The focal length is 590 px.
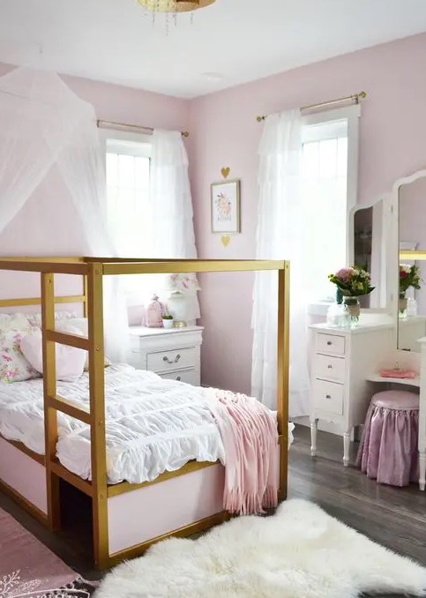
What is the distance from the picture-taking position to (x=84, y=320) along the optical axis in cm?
426

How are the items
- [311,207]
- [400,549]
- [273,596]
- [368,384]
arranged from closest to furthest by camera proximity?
[273,596]
[400,549]
[368,384]
[311,207]

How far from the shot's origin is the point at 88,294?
7.90 ft

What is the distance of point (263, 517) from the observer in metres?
3.02

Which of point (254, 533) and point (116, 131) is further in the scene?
point (116, 131)

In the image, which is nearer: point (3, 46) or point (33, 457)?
point (33, 457)

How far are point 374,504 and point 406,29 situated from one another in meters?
2.91

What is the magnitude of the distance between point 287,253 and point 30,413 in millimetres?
2333

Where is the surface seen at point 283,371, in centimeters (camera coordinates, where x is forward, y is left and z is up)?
(324, -39, -40)

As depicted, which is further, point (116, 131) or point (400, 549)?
point (116, 131)

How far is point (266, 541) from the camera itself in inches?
106

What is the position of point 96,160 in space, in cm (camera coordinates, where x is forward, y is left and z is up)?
(418, 82, 98)

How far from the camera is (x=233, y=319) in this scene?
530cm

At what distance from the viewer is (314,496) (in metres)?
3.35

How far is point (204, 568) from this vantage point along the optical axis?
8.12ft

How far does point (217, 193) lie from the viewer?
5329 mm

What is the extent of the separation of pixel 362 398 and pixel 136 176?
9.07ft

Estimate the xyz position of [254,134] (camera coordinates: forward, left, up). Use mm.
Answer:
(4965, -347, 1376)

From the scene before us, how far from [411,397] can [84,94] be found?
3.42m

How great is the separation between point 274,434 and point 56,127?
7.81 feet

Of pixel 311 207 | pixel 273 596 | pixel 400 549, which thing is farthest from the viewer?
pixel 311 207

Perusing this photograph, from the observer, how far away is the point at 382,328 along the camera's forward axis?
3.98 m

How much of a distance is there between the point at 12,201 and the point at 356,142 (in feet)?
7.83
